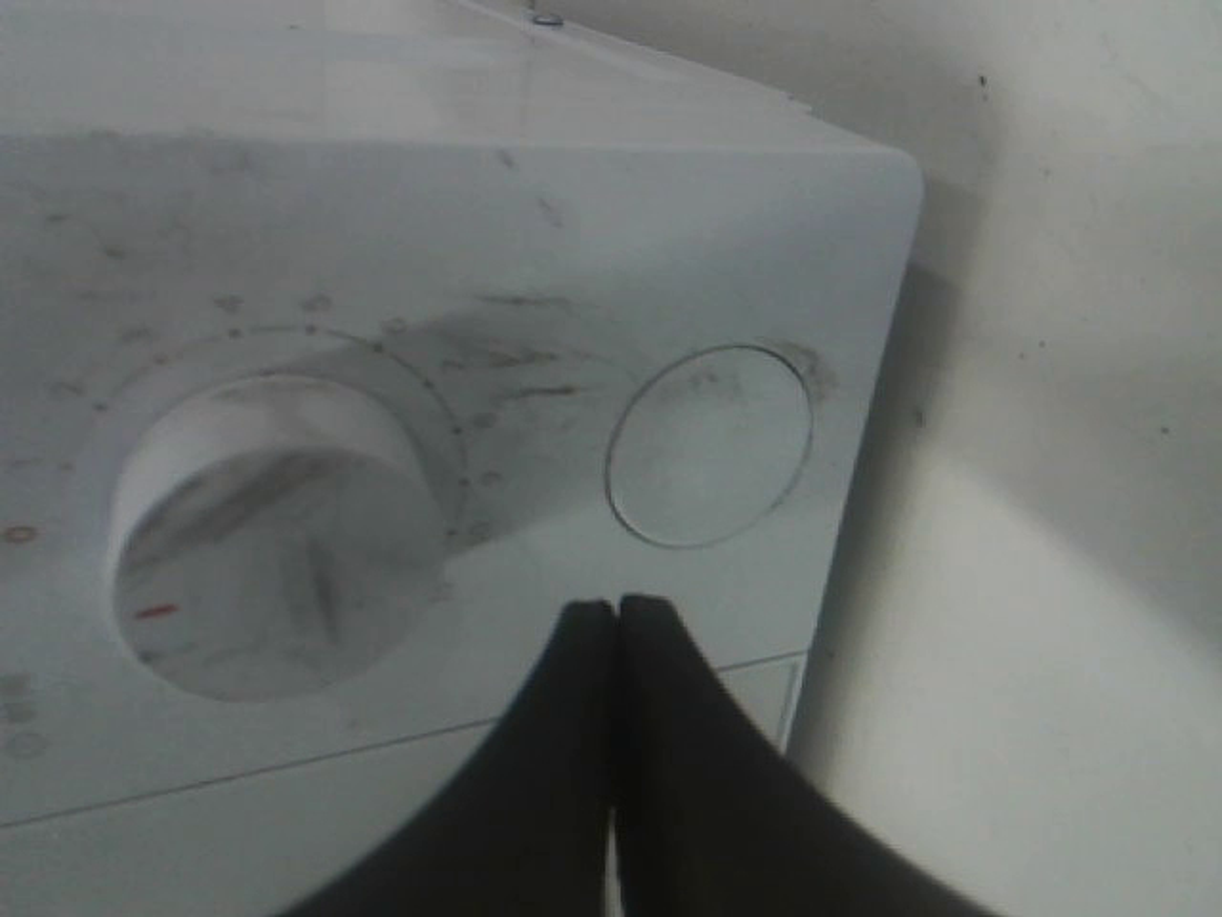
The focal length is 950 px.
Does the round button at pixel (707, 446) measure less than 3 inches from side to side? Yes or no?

yes

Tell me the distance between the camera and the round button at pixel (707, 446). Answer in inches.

5.8 inches

